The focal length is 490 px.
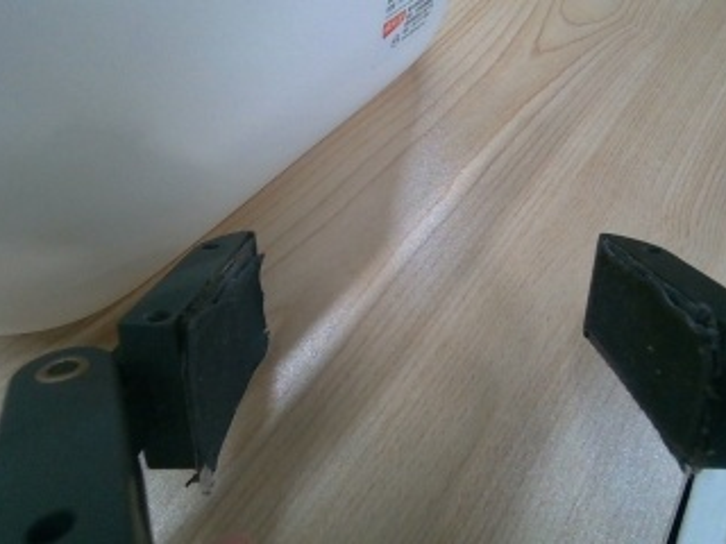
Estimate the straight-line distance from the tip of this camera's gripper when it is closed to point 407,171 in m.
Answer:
0.049

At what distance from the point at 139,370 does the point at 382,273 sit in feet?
0.236

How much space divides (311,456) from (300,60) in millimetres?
87

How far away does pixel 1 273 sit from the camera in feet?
0.299

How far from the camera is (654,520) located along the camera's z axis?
0.108 metres

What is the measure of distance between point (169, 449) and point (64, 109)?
0.053 meters

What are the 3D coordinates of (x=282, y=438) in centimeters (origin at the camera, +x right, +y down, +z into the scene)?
(-1.8, 3.7, 10.9)

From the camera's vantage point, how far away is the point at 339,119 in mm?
144

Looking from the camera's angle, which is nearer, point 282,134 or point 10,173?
point 10,173

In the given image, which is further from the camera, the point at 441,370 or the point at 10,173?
the point at 441,370

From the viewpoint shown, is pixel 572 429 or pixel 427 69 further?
pixel 427 69

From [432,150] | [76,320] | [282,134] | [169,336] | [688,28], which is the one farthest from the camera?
[688,28]

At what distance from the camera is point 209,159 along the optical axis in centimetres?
10.9

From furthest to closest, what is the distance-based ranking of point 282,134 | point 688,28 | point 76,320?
1. point 688,28
2. point 282,134
3. point 76,320

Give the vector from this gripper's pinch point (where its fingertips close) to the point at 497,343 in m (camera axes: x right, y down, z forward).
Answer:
(0.023, 0.023, 0.018)

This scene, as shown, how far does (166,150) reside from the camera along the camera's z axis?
9.7 centimetres

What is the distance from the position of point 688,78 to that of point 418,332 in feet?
0.537

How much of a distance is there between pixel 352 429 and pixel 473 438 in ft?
0.092

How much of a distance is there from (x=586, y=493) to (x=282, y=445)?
2.77 inches

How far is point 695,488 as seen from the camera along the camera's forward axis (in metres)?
0.112

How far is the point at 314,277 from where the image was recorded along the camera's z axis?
129 millimetres

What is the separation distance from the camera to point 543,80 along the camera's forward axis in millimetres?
177

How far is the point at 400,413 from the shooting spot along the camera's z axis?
0.376 feet

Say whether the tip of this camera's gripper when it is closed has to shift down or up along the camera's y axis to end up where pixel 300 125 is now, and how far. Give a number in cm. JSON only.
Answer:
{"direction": "up", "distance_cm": 3.3}

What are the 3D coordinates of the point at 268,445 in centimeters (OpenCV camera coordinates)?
(-2.0, 3.8, 10.8)

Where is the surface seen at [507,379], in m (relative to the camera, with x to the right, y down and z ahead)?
(0.036, 0.027, 0.121)

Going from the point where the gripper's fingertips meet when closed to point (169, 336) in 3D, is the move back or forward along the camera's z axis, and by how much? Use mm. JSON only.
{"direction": "back", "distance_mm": 38}
